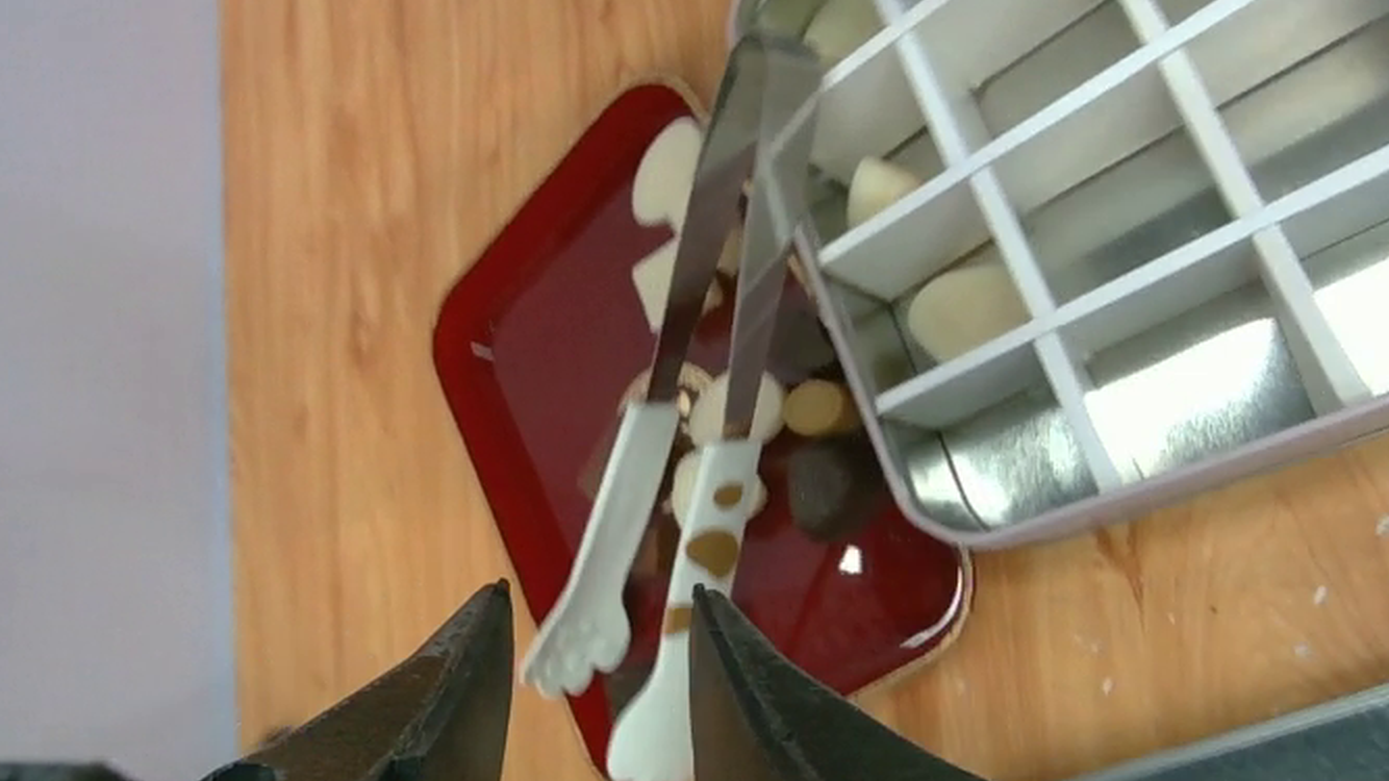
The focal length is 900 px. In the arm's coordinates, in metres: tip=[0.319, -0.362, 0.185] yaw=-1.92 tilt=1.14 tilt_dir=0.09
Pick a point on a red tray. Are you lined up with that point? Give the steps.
Red tray: at (538, 340)
Going straight down, the gripper lands at: (964, 592)
Error right in the picture ~ -0.186 m
Error up in the picture ~ 0.106 m
Picture right, in the arm's axes = (cos(yaw), sin(yaw)) = (cos(-1.92), sin(-1.92)) = (-0.342, -0.940)
Picture up, in the arm's axes = (-sin(yaw), cos(yaw)) = (0.940, -0.342)
Move = error right * picture right + error up * picture up = -0.186 * (-0.342, -0.940) + 0.106 * (0.940, -0.342) = (0.163, 0.139) m
New position = tip + move = (0.319, -0.362) + (0.163, 0.139) = (0.482, -0.223) m
Distance to move = sqrt(0.163**2 + 0.139**2) = 0.214 m
Lined up (within 0.02 m)? 0.214 >= 0.02, so no
